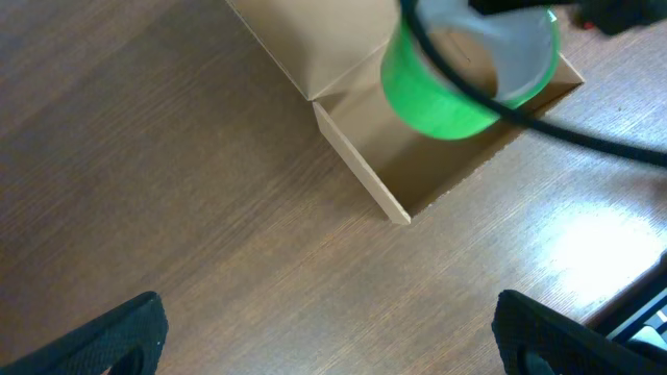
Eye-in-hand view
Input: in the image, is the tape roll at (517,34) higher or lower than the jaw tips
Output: higher
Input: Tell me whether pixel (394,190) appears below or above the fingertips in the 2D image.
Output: above
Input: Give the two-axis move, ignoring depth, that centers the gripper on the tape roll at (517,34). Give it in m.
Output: right: 0.108; up: 0.066
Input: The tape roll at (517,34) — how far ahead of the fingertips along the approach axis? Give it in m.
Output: 0.147
